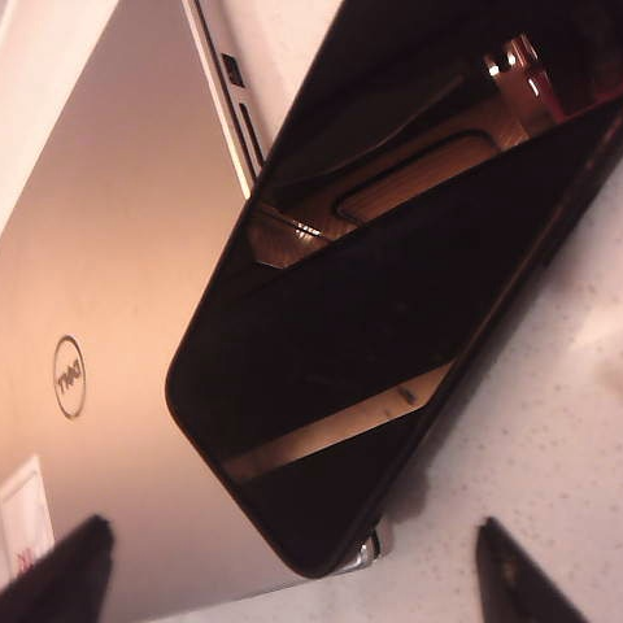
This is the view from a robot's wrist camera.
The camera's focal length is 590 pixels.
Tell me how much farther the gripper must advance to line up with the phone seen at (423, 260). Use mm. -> About 61 mm
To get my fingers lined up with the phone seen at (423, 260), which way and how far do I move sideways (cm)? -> 2.4 cm right
